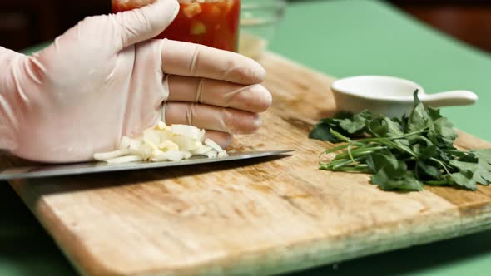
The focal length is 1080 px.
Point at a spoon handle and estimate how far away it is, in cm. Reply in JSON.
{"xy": [450, 99], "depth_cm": 94.6}
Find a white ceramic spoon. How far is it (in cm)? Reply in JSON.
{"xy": [391, 96], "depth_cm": 103.3}
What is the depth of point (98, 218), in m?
0.764
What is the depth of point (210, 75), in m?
0.867
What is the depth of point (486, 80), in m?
1.251
